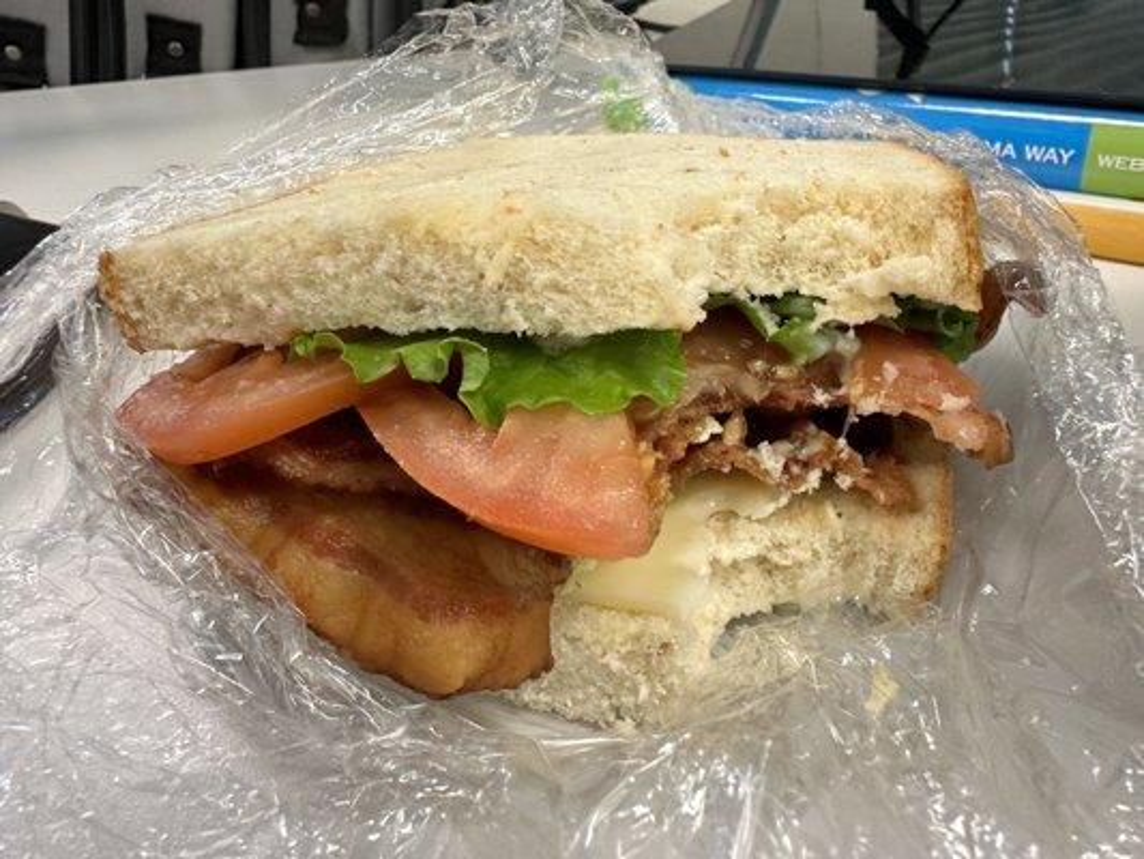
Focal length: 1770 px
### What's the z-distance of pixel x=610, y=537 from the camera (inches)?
8.9in from the camera.

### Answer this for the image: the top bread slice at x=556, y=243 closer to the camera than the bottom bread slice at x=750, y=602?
yes

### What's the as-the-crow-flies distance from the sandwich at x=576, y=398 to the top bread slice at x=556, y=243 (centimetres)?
Estimated: 2.0cm.

